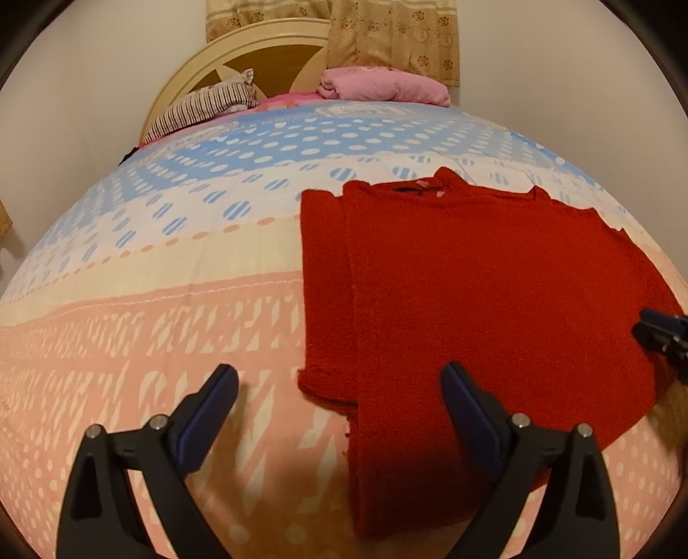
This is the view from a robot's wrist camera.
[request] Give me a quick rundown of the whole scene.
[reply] A wide-angle view over a bed with a patterned cover in peach, cream, white and blue, with a red cloth item lying on it near the gripper. At the far end are a striped pillow, a pink bundle and a curved headboard, with patterned curtains above. Dark gripper fingers show along the bottom, and another dark gripper part touches the cloth at the right edge.
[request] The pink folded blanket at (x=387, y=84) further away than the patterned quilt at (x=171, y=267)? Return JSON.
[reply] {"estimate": true}
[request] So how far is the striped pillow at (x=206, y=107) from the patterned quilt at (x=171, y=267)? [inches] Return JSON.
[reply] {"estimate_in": 55.5}
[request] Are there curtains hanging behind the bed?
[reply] Yes, patterned tan ones.
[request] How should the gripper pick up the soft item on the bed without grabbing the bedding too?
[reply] Pinch a raised edge or fold of the red cloth lightly and lift it clear of the bed cover before moving it.
